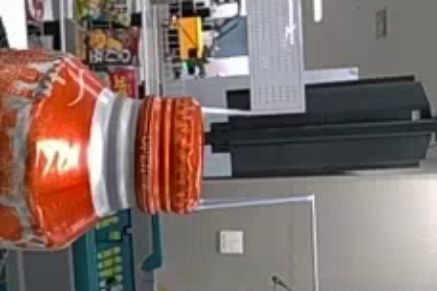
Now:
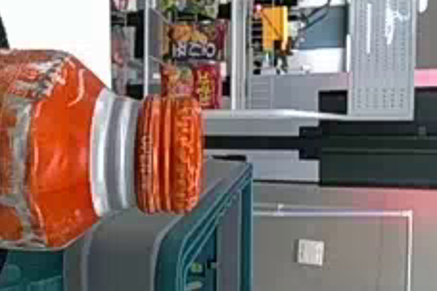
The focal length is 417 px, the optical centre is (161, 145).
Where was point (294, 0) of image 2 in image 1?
[207, 11]
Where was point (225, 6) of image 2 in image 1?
[137, 15]
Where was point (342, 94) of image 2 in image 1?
[246, 93]
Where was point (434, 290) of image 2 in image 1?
[337, 264]
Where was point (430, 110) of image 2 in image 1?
[318, 102]
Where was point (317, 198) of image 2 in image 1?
[233, 190]
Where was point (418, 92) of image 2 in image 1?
[308, 88]
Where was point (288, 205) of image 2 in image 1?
[208, 199]
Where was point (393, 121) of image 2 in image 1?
[289, 114]
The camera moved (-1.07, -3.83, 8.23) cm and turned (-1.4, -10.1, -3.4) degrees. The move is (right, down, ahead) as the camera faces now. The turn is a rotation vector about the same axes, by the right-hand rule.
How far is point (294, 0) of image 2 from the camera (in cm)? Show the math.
Same point in image 1: (207, 11)
Lens distortion: small
With the camera's turn undone = (207, 11) rotated by (1.4, 10.1, 3.4) degrees = (293, 0)
Disparity in x = 293 - 294 = -1 px, too small to triangulate
Depth ≈ 769.1 cm
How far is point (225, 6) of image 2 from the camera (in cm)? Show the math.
Same point in image 1: (137, 15)
Lens distortion: small
With the camera's turn undone = (137, 15) rotated by (1.4, 10.1, 3.4) degrees = (219, 4)
Disparity in x = 219 - 225 = -6 px, too small to triangulate
Depth ≈ 149.3 cm
